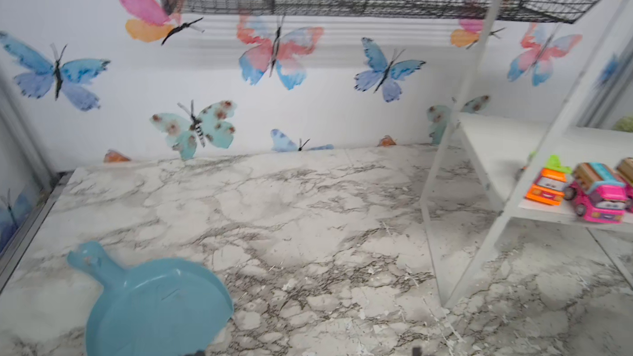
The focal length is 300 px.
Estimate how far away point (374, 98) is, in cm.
60.0
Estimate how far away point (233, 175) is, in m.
0.553
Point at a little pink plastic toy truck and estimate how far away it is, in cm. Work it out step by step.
Position in the image: (596, 189)
Edges: (587, 220), (606, 166)
Span in the image = √((606 - 587)² + (220 - 166)²) = 57 px
Actual span ≈ 5.2 cm
Distance from the camera = focal length · actual span / span in the image = 300 · 5.2 / 57 = 27.4 cm
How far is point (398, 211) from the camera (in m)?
0.509
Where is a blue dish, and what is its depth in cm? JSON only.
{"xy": [164, 307], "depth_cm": 35.4}
